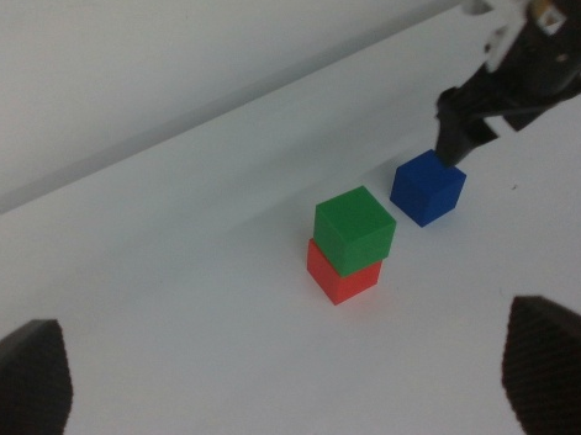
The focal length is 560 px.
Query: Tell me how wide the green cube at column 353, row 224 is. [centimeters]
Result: 6.6 cm
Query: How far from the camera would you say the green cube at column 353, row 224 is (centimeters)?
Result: 45.8 cm
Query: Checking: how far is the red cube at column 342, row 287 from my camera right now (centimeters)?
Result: 50.2 cm
